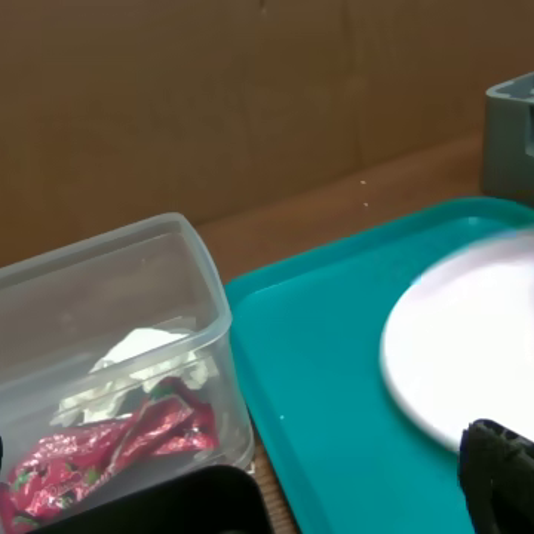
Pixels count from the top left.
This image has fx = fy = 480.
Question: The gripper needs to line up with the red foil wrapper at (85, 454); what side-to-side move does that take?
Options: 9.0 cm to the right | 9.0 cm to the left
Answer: 9.0 cm to the left

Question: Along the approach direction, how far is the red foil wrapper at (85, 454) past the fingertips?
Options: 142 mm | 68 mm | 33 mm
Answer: 142 mm

